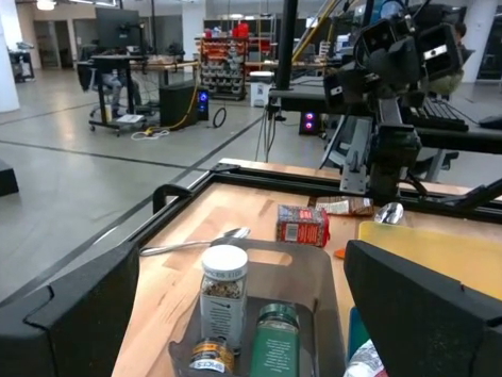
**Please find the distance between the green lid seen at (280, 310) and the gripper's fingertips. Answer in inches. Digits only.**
10.9

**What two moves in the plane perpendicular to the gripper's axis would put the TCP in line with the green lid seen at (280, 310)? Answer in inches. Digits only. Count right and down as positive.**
2.4, 7.1

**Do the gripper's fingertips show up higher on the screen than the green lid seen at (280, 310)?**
yes

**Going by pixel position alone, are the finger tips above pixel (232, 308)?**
yes

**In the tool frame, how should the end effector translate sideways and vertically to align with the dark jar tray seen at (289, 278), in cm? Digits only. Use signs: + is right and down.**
8.3, 18.2

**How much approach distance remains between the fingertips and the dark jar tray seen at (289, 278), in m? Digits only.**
0.261

